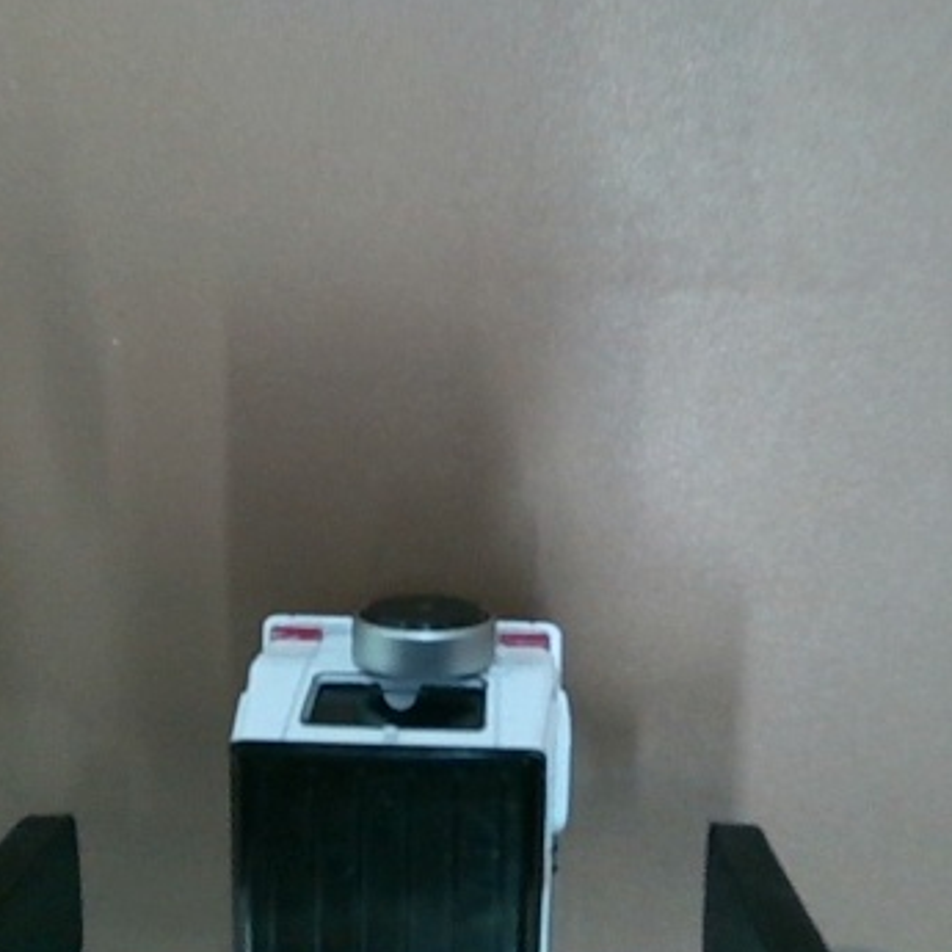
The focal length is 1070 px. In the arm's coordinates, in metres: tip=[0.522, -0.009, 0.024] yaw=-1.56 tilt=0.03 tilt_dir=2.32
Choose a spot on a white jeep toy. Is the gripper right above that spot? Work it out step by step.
White jeep toy: pixel (398, 876)
Where the gripper would land: (402, 851)
Offset right in the picture ≈ 0.001 m
Offset up in the picture ≈ 0.006 m (measured in the arm's xy plane; from this camera angle, the point appears below the landing spot)
Picture right, in the arm's axes = (cos(yaw), sin(yaw)) = (cos(-1.56), sin(-1.56)) = (0.011, -1.000)
Picture up, in the arm's axes = (-sin(yaw), cos(yaw)) = (1.000, 0.011)
Move = offset right × picture right + offset up × picture up = 0.001 × (0.011, -1.000) + 0.006 × (1.000, 0.011) = (0.006, -0.001) m
New position = tip + move = (0.522, -0.009) + (0.006, -0.001) = (0.528, -0.010) m
Distance to move = √(0.006² + (-0.001)²) = 0.006 m
Lined up (within 0.02 m)? 0.006 < 0.02, so yes
